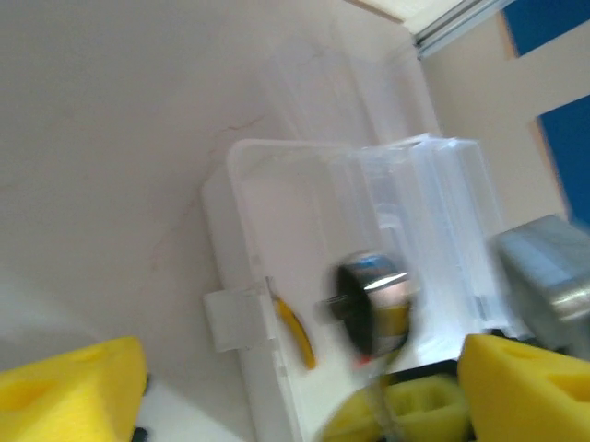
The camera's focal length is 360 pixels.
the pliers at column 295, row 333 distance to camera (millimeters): 345
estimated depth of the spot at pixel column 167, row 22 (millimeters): 349
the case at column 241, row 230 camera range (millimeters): 269
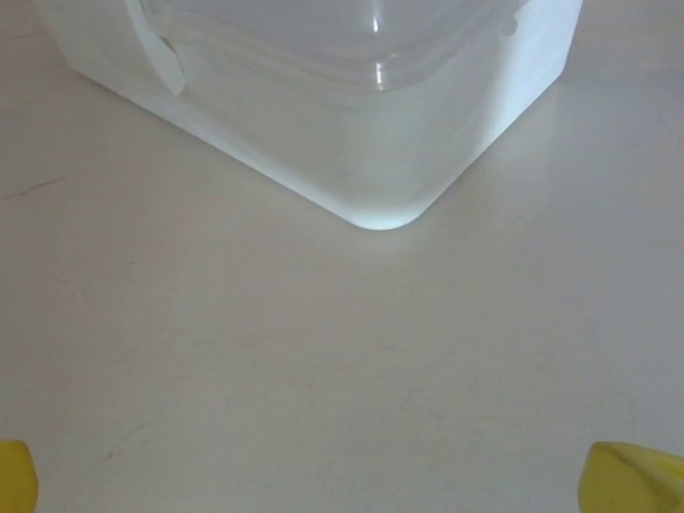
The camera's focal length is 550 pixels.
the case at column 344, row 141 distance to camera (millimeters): 179
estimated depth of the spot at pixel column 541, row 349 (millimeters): 176
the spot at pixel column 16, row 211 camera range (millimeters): 248
